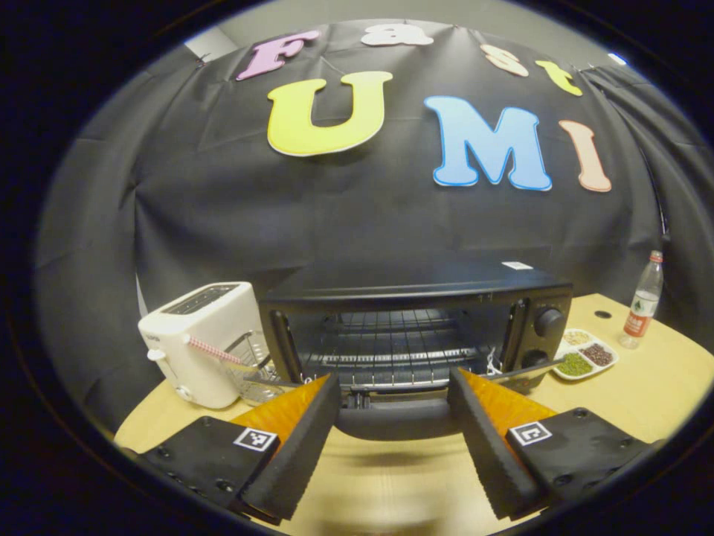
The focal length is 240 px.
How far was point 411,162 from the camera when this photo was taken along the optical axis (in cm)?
49.8

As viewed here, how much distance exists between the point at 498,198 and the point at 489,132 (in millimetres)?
219

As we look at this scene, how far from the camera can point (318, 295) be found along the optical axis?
0.748 feet

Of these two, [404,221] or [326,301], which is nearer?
[326,301]

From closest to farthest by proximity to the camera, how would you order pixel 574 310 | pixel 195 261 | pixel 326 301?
pixel 326 301 < pixel 574 310 < pixel 195 261

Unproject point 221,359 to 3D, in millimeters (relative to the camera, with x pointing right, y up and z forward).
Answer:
(-196, -143, 273)

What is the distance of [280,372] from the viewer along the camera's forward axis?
0.267 meters

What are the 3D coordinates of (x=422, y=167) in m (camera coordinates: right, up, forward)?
(0.146, 0.270, 0.498)

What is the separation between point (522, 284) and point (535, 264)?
42.9 cm

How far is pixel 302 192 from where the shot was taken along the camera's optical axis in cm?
52.7

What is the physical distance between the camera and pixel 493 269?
26.3 centimetres

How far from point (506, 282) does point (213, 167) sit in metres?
0.716

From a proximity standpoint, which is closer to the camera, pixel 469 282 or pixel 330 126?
pixel 469 282

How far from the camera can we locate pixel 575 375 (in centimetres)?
21.5

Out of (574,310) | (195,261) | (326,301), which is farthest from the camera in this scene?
(195,261)

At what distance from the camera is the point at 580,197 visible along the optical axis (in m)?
0.451

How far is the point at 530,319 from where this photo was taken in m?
0.198

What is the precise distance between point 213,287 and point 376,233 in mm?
375

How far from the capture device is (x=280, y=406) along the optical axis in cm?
10.2

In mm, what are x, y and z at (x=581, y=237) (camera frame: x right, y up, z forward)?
(666, 111, 468)

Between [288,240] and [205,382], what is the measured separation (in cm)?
39.5

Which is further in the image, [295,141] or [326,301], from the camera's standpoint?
[295,141]

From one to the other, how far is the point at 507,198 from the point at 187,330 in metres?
0.706
